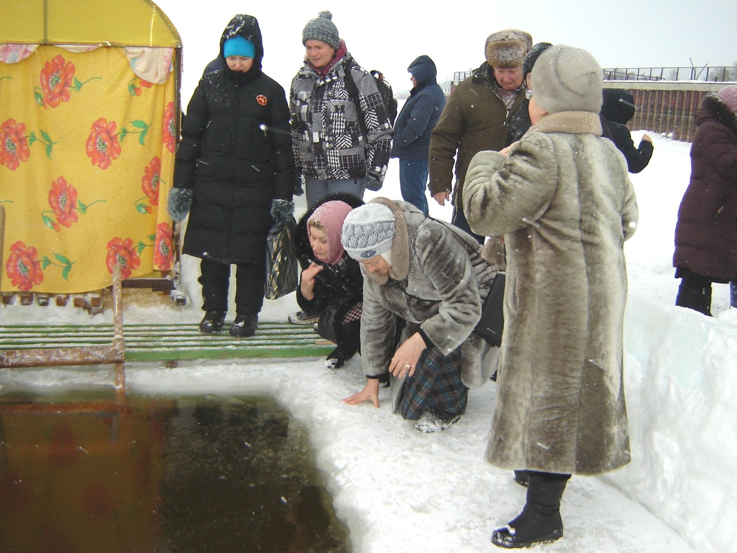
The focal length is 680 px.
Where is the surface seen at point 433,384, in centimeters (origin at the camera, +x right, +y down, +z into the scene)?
(30, 49, 313)

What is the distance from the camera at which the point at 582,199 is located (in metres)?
2.05

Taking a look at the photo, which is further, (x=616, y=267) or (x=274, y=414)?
(x=274, y=414)

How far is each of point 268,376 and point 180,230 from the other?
1384 millimetres

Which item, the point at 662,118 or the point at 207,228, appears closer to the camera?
the point at 207,228

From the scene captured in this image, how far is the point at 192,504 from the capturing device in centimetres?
264

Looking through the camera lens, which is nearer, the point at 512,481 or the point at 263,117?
the point at 512,481

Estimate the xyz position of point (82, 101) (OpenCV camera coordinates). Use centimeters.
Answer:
(-183, -112, 438)

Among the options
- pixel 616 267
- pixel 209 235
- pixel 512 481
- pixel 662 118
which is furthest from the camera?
pixel 662 118

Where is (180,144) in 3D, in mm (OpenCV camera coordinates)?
(-1112, -779, 4053)

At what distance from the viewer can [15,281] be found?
4.49 m

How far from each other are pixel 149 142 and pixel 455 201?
2.04 m

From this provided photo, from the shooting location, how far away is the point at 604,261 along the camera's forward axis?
2.08m

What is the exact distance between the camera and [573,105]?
206 centimetres

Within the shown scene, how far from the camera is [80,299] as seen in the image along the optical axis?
4581mm

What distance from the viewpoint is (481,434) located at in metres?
3.15

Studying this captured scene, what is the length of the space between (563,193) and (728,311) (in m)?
1.80

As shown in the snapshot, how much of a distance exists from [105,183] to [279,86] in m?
1.37

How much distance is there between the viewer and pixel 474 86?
408cm

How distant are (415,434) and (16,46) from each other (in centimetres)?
340

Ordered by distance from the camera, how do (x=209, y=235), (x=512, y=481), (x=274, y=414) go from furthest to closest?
(x=209, y=235) → (x=274, y=414) → (x=512, y=481)

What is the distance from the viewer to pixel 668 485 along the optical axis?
8.09 feet

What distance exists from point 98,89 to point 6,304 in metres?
1.55
